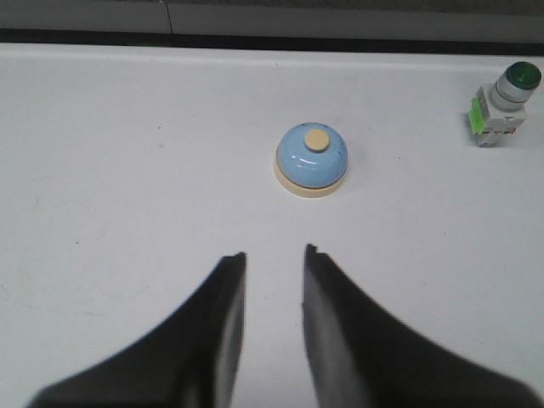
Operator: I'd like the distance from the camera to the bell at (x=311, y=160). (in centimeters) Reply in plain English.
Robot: Depth: 32.8cm.
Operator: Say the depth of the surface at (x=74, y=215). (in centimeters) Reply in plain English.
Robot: 33.4cm from the camera.
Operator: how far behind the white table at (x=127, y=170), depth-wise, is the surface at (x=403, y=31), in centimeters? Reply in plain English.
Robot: Estimated 6.1cm.
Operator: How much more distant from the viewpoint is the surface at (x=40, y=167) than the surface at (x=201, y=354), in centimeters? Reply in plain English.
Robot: About 28.2cm further away.
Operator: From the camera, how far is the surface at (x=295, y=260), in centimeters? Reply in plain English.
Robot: It's about 32.6cm away.
